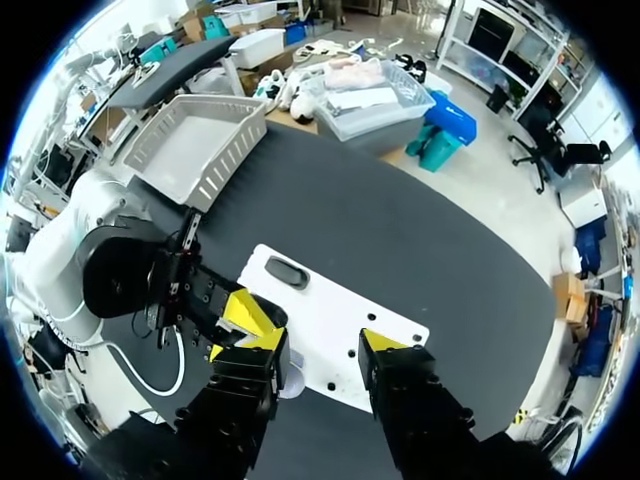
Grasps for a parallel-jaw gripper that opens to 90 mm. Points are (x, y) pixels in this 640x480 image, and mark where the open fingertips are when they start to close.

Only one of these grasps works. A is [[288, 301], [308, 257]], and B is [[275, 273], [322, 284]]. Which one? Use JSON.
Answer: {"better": "A", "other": "finger_hits_object"}

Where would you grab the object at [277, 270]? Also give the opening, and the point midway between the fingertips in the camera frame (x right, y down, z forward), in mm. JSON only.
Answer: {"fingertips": [[281, 289], [297, 259]], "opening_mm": 50, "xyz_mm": [-50, 33, 297]}

